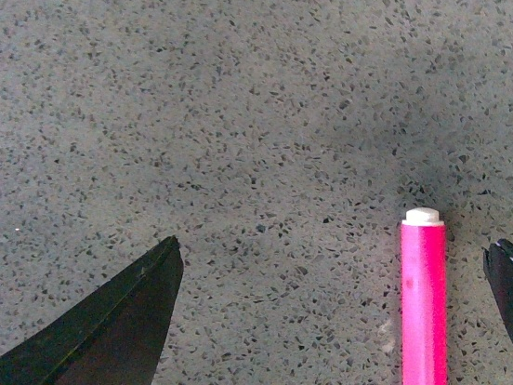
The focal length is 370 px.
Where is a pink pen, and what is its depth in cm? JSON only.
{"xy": [422, 229], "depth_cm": 13.3}
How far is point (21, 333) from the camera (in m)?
0.163
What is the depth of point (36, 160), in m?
0.173
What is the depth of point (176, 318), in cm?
15.4
